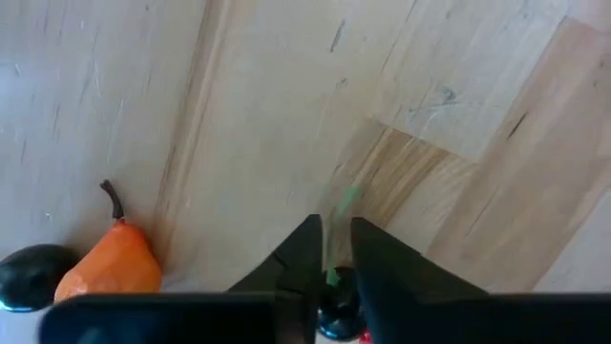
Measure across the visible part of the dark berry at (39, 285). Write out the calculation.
Real span ≈ 2.3 cm
Edges: (39, 245), (39, 309)
Span in the image = 309 - 245 = 64 px
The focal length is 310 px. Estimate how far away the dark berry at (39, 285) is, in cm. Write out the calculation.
Depth = focal length × real span / span in the image = 310 × 2.3 / 64 = 11.1 cm
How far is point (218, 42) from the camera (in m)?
0.097
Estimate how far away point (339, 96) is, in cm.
9.9
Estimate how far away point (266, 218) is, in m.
0.113
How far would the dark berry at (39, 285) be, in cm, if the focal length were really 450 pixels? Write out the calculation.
Depth = focal length × real span / span in the image = 450 × 2.3 / 64 = 16.2 cm
